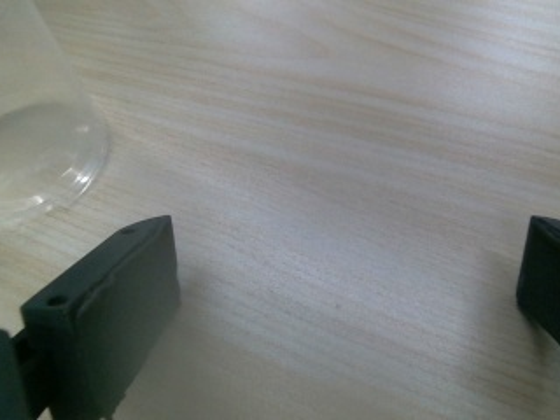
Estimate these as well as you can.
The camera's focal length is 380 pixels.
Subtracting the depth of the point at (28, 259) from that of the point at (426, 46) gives three centimetres.
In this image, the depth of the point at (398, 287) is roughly eleven centimetres.
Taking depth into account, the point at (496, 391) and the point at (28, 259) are fourteen centimetres apart.
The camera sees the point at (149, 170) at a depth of fourteen centimetres.
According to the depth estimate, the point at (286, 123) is fourteen centimetres from the camera.
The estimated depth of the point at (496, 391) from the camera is ten centimetres.
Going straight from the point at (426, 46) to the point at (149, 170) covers twelve centimetres.
